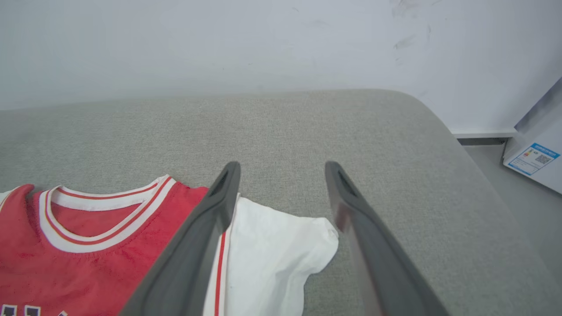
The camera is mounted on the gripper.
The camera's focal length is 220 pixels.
Q1. In three-dimensional space, how far apart are point [399, 190] and point [444, 64]?
(A) 0.868 m
(B) 1.543 m
(C) 0.275 m
(D) 0.488 m
A1. D

Q2. From the camera, how far is point [497, 187]?
(A) 0.306 m
(B) 0.657 m
(C) 0.142 m
A2. B

Q3. I'd like to know how much farther point [444, 64] is than point [382, 277] from where the camera is.
(A) 0.478 m
(B) 4.108 m
(C) 2.006 m
(D) 0.980 m
A3. A

Q4. Which is nearest the camera out of point [323, 220] and point [84, 114]?
(A) point [84, 114]
(B) point [323, 220]
A4. B

Q5. Taking depth into account, what's the distance between point [382, 277] and point [84, 114]?
(A) 0.855 m
(B) 0.507 m
A5. B

Q6. distance camera point [197, 53]
(A) 2.033 m
(B) 1.012 m
(C) 0.504 m
(D) 4.082 m
A6. C

Q7. Quick one: depth of point [399, 190]?
(A) 0.157 m
(B) 0.254 m
A7. B

